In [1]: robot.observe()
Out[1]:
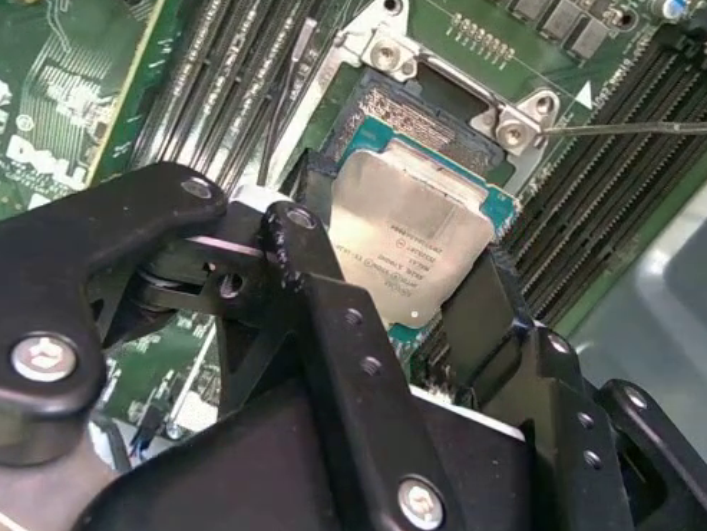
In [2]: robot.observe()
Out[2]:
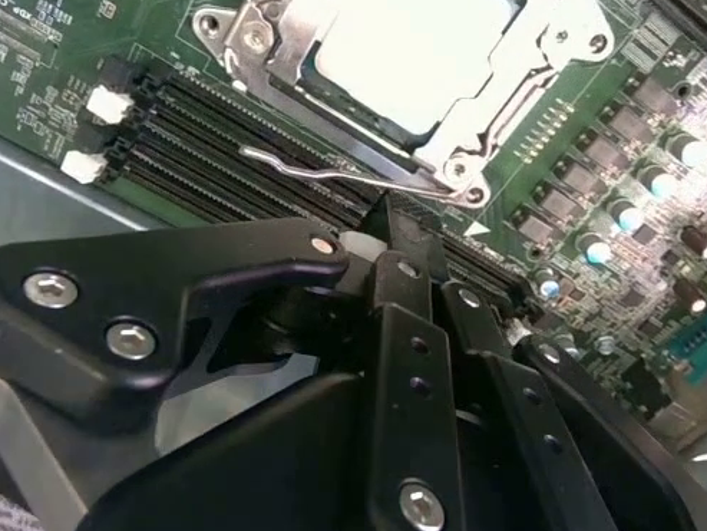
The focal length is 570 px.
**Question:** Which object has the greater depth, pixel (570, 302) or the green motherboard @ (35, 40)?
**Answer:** The farther one is pixel (570, 302).

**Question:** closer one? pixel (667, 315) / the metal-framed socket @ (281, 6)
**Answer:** Closer: the metal-framed socket @ (281, 6)

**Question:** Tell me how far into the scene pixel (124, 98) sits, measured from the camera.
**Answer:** About 15.3 cm.

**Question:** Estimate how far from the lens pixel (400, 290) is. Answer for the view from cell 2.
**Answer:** About 11.6 cm.

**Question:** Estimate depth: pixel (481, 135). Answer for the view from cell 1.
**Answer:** Its depth is about 17.9 cm.

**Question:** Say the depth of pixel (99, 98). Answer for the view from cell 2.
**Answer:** Roughly 15.1 cm from the viewpoint.

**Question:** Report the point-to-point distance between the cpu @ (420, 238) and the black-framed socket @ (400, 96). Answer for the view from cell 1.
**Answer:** Somewhere around 5.1 cm.

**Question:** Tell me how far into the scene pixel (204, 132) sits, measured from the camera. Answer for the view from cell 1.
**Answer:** About 18.0 cm.

